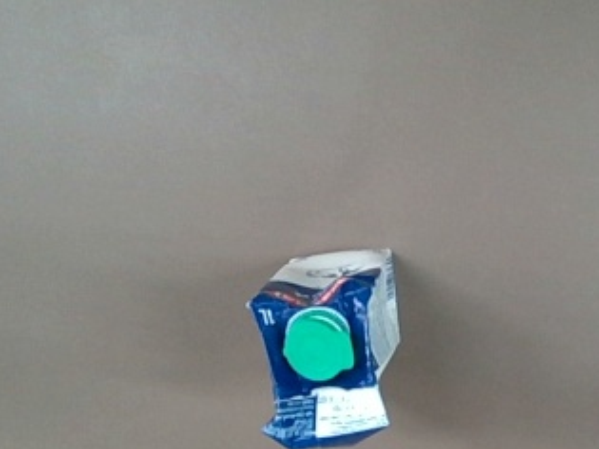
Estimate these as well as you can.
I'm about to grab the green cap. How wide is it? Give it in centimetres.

3.3 centimeters, roughly.

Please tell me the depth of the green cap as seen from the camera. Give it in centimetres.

Around 34.3 centimeters.

